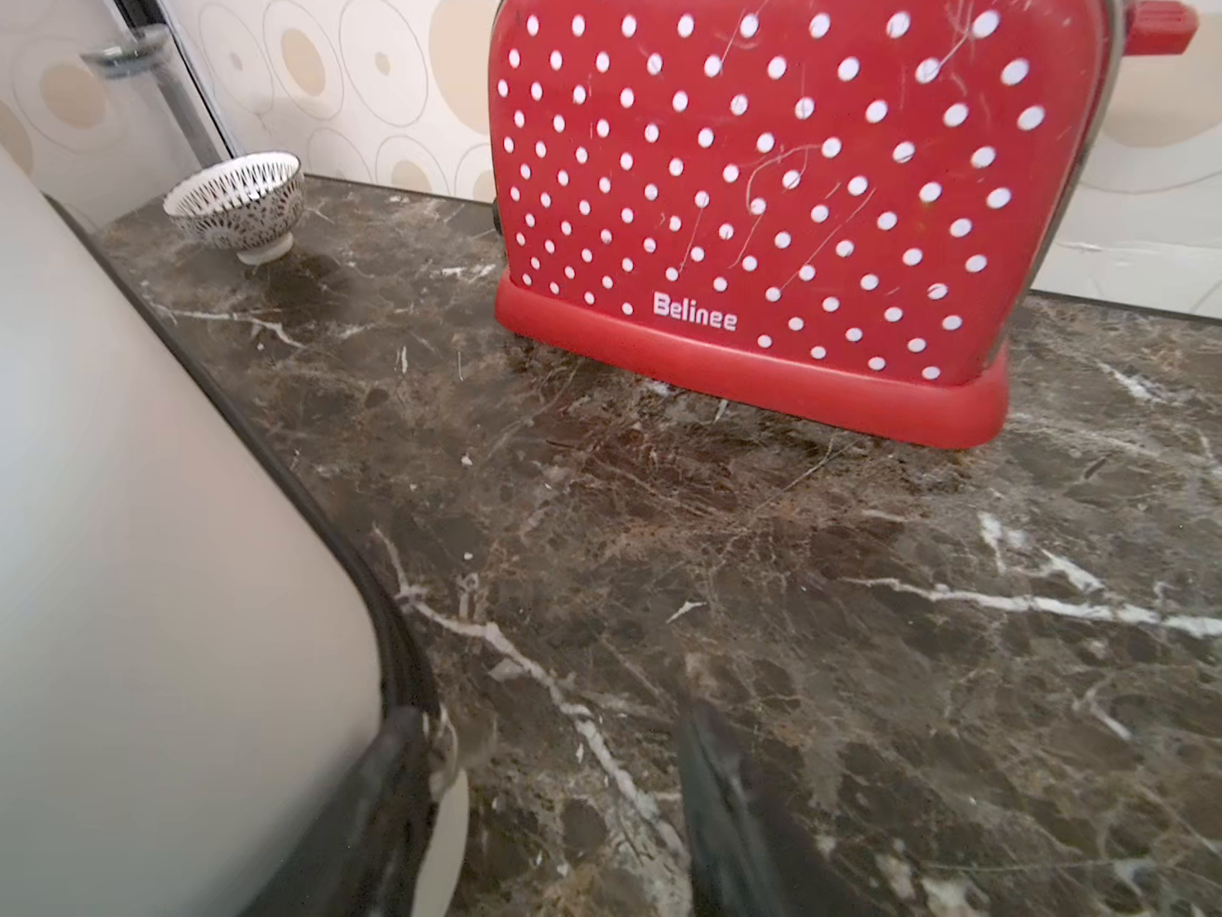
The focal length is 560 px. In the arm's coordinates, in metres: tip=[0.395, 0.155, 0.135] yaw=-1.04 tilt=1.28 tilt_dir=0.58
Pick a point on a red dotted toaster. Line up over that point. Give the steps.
Red dotted toaster: pixel (793, 115)
Going straight down, the gripper lands at: (605, 883)
Error right in the picture: about 0.092 m
Error up in the picture: about 0.191 m
Picture right, in the arm's axes = (cos(yaw), sin(yaw)) = (cos(-1.04), sin(-1.04)) = (0.506, -0.862)
Picture up, in the arm's axes = (-sin(yaw), cos(yaw)) = (0.862, 0.506)
Move = error right * picture right + error up * picture up = 0.092 * (0.506, -0.862) + 0.191 * (0.862, 0.506) = (0.211, 0.017) m
Target = tip + move = (0.395, 0.155) + (0.211, 0.017) = (0.606, 0.172) m
Length of the move = sqrt(0.211^2 + 0.017^2) = 0.212 m
Lined up already (within 0.02 m)? 0.212 >= 0.02, so no
